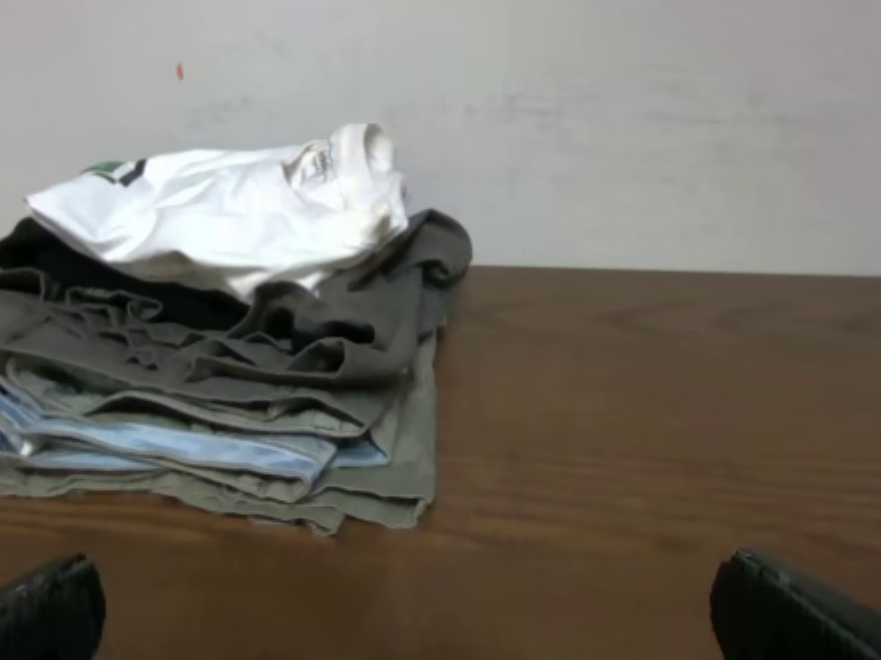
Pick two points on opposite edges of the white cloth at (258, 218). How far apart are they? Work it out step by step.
Real span: about 19.4 cm
Endpoints: (76, 248), (401, 196)
Apparent span = sqrt((401 - 76)^2 + (248 - 196)^2) = 329 px
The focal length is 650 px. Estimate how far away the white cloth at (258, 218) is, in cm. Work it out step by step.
Depth = focal length * real span / apparent span = 650 * 19.4 / 329 = 38.3 cm
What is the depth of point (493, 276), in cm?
60.2
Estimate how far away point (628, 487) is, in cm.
36.1
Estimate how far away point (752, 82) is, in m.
0.54
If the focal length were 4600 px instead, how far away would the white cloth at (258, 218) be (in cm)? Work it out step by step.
Depth = focal length * real span / apparent span = 4600 * 19.4 / 329 = 271.2 cm
